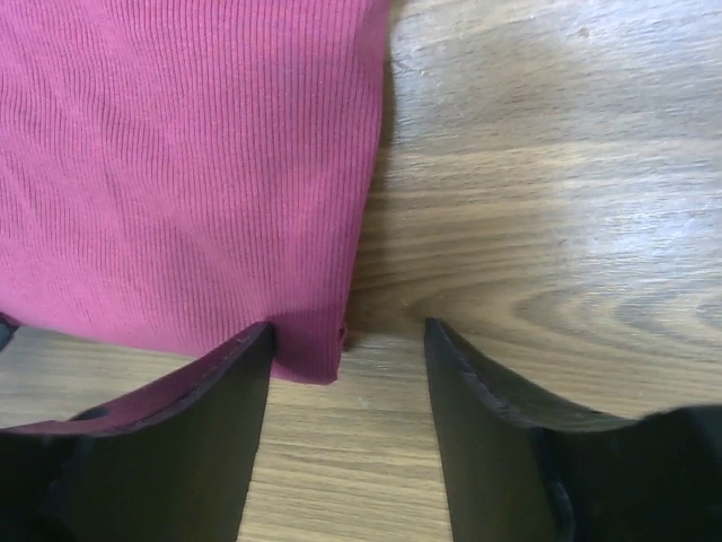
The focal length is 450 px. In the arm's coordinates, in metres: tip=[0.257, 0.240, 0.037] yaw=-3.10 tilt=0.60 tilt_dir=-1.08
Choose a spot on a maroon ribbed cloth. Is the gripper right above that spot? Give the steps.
Maroon ribbed cloth: pixel (188, 141)
Where the gripper would land: (358, 316)
Offset right in the image: about -0.049 m
Offset up in the image: about 0.061 m
Image right, in the arm's axes = (cos(yaw), sin(yaw)) = (cos(-3.10), sin(-3.10)) = (-0.999, -0.042)
Image up, in the arm's axes = (-sin(yaw), cos(yaw)) = (0.042, -0.999)
Move = offset right * image right + offset up * image up = -0.049 * (-0.999, -0.042) + 0.061 * (0.042, -0.999) = (0.052, -0.059) m
Goal = tip + move = (0.257, 0.240) + (0.052, -0.059) = (0.309, 0.181) m
Length of the move = sqrt(0.052^2 + (-0.059)^2) = 0.079 m
Lined up (within 0.02 m)? 0.079 >= 0.02, so no
